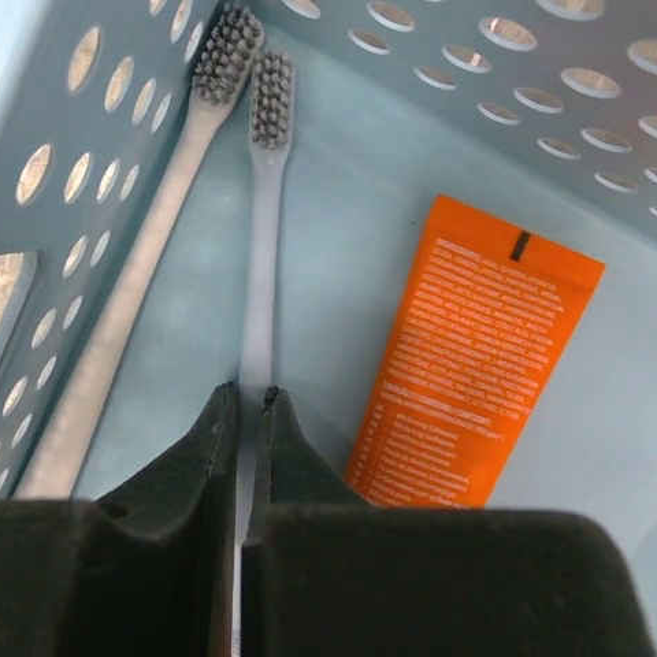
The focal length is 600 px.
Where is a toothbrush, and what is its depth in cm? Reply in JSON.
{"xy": [234, 40], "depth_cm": 12.6}
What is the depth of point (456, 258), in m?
0.13
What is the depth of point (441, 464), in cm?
13.9
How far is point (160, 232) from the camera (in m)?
0.14
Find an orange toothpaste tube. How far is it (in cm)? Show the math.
Location: (501, 286)
Edge pixels: (389, 340), (534, 403)
Size in the image = √((534 - 389)² + (403 - 340)²) = 158 px
Physical size ≈ 3.7 cm
Distance = focal length · physical size / size in the image = 600 · 3.7 / 158 = 14.1 cm
